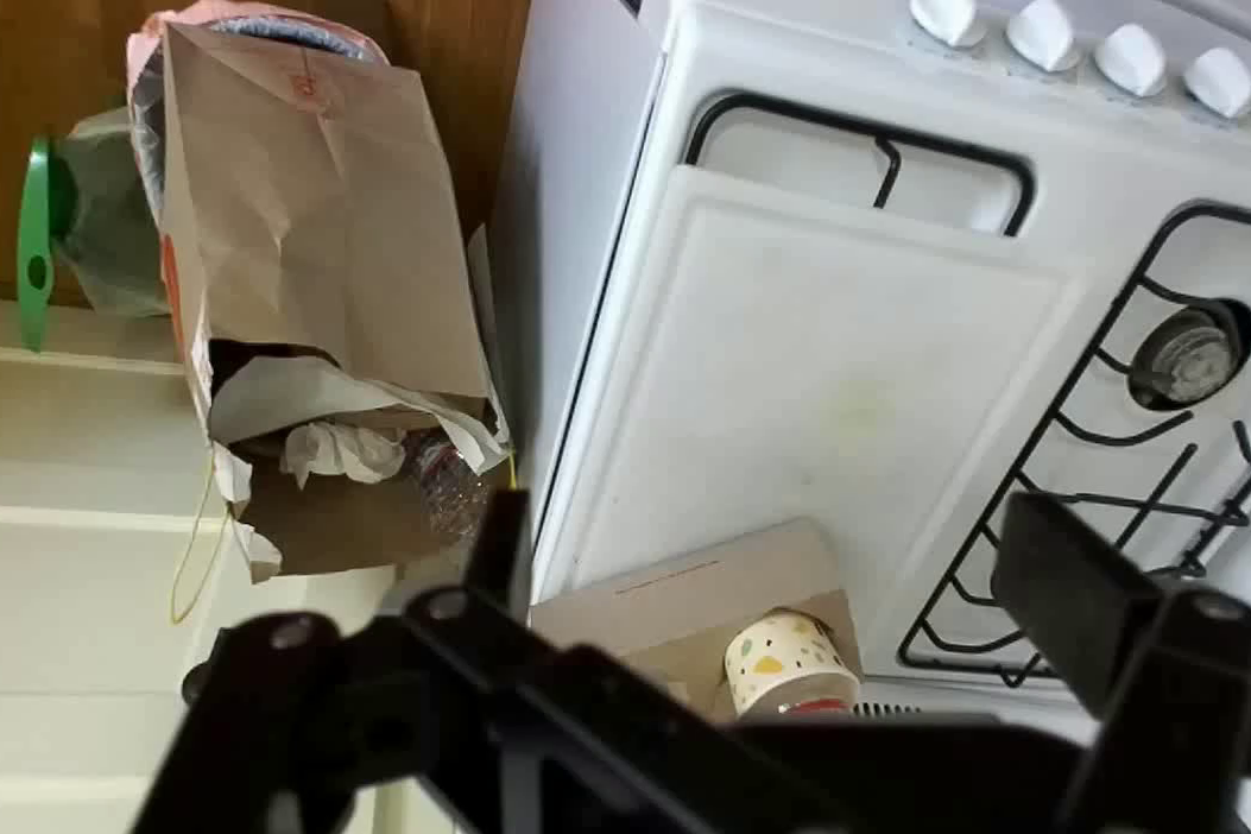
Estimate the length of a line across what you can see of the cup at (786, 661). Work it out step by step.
Real size ≈ 7.7 cm
Opposite edges: (722, 665), (841, 658)
Size in pixels = √((841 - 722)² + (665 - 658)²) = 119 px
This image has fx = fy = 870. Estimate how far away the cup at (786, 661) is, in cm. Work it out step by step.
Distance = focal length × real size / size in pixels = 870 × 7.7 / 119 = 56.3 cm
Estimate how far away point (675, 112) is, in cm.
44.8
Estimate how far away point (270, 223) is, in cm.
63.7
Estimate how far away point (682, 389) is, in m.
0.552
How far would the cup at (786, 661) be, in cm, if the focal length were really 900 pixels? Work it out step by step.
Distance = focal length × real size / size in pixels = 900 × 7.7 / 119 = 58.2 cm
